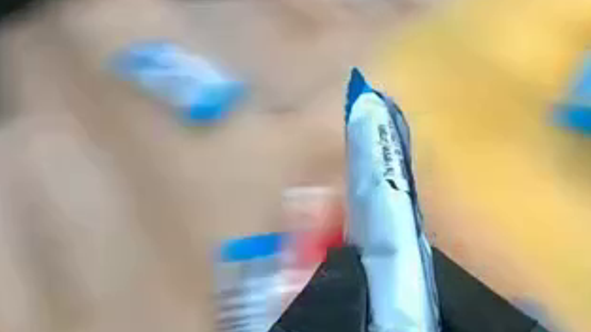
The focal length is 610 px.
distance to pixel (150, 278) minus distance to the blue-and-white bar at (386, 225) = 24.7 cm
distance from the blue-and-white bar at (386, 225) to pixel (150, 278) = 27.0 cm
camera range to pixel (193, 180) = 37.3 cm
